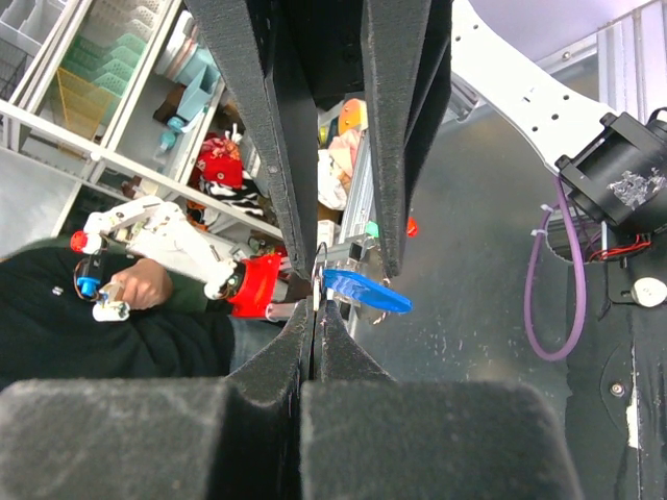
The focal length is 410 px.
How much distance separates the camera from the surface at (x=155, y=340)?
I'd say 39.6in.

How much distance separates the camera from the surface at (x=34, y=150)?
I'd say 72.3in.

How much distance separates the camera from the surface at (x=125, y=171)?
I'd say 67.6in.

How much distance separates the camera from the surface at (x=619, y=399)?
I'd say 15.3in.

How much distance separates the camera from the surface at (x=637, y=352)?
I'd say 15.5in.

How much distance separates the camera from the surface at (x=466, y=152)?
I'd say 26.5in.

